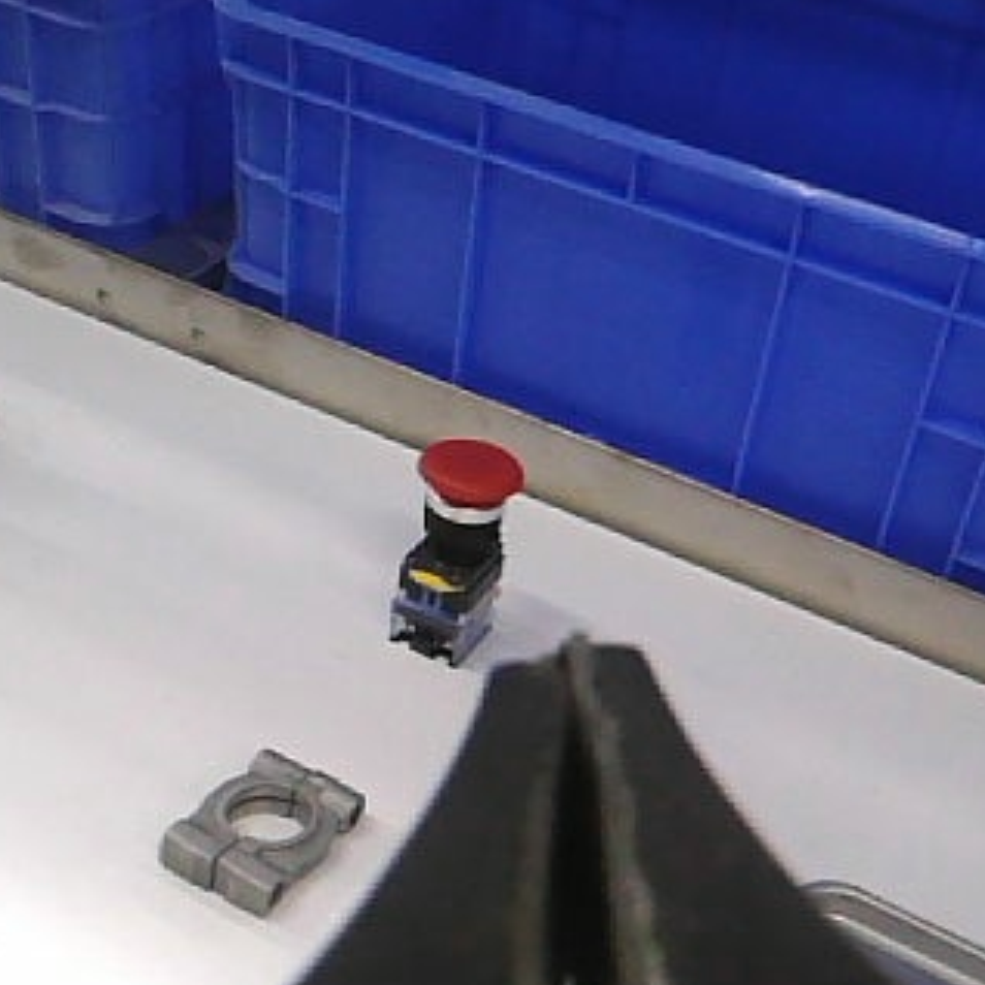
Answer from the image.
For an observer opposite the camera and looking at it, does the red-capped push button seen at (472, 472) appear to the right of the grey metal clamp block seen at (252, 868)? no
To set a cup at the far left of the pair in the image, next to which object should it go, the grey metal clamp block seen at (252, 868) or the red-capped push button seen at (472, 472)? the grey metal clamp block
